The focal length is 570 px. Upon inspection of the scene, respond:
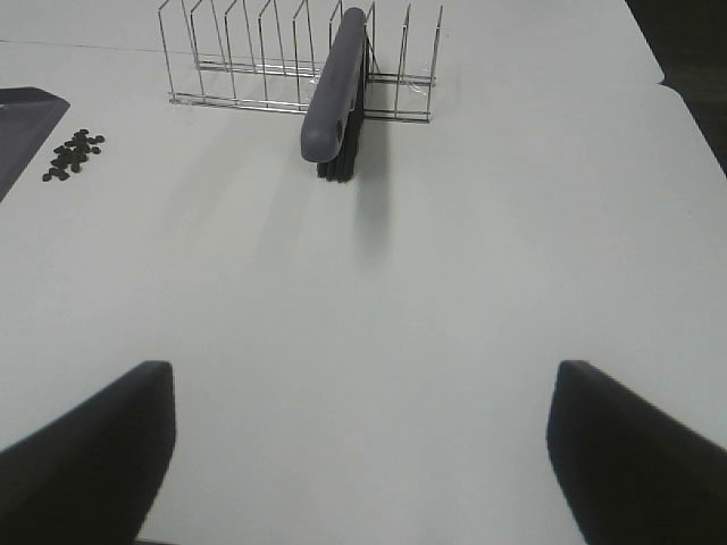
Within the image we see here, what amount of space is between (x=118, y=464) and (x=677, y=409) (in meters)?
0.40

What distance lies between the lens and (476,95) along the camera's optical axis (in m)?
0.67

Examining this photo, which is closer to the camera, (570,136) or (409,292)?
(409,292)

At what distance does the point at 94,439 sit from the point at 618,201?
1.784 feet

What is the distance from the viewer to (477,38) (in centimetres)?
76.5

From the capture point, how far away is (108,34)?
2.437 feet

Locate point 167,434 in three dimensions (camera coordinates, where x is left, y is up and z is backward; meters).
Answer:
(0.039, -0.036, -0.114)

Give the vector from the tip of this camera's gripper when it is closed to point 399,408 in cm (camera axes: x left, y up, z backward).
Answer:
(-2.4, -7.5, -27.0)

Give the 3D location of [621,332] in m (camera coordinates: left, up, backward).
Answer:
(-0.198, -0.061, -0.440)

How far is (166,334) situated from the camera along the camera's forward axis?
1.405 feet

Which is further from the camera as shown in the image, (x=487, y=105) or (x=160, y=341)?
(x=487, y=105)

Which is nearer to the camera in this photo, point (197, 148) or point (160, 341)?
point (160, 341)

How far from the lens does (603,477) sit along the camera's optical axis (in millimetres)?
99

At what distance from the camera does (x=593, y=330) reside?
0.44m

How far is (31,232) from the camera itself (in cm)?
49.8

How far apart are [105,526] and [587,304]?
0.43 meters

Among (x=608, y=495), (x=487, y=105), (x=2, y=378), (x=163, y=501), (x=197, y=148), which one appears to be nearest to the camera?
(x=608, y=495)

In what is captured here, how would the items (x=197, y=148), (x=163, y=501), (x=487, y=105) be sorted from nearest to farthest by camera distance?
1. (x=163, y=501)
2. (x=197, y=148)
3. (x=487, y=105)

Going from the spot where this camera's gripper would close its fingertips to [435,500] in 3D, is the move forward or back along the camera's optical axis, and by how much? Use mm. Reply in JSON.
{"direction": "forward", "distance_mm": 229}

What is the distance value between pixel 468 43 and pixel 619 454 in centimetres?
73.6

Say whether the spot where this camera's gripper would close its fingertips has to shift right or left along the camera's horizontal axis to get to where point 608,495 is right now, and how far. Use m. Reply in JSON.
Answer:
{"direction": "right", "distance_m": 0.041}

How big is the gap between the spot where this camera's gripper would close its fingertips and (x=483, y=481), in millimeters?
273

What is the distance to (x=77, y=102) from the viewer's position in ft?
2.08

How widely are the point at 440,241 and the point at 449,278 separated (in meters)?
0.04

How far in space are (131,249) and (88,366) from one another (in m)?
0.12

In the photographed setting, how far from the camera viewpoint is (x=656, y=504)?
84 millimetres

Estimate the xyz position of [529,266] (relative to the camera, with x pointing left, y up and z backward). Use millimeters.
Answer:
(-141, -12, -485)
